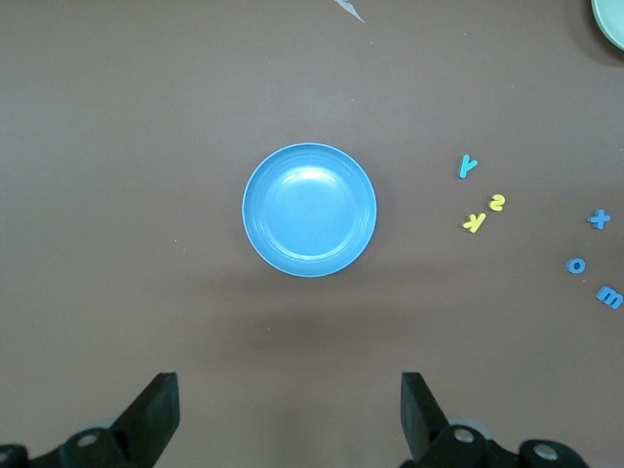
Looking down the gripper's axis, how far ahead of the tips is the blue plate @ (308, 199) in inches? Answer in a sentence.
Moving straight along its axis, the tool tip reaches the level of the blue plate @ (308, 199) after 16.3 inches.
am I lined up on the blue plate @ (308, 199) to within 1 inch
No
